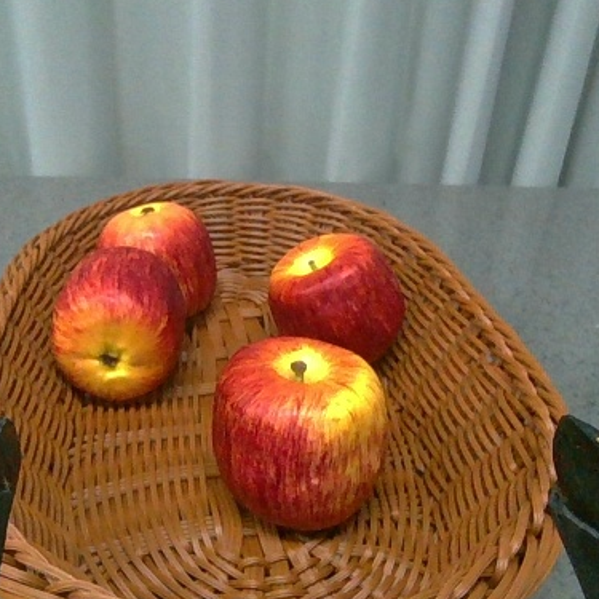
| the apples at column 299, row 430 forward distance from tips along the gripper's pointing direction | 9 cm |
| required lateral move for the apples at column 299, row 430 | Right |
